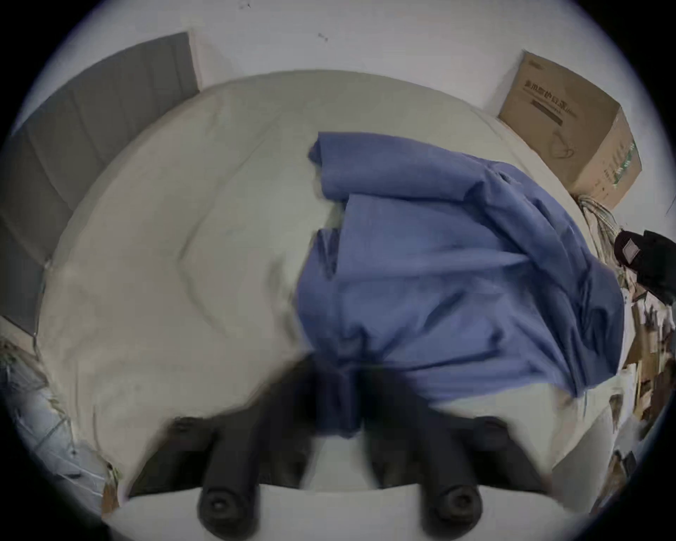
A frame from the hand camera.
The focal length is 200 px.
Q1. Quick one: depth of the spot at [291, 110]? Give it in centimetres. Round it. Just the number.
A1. 27

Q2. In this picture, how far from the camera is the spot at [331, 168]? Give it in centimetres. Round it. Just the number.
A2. 15

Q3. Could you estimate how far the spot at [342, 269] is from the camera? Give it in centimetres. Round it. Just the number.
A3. 12

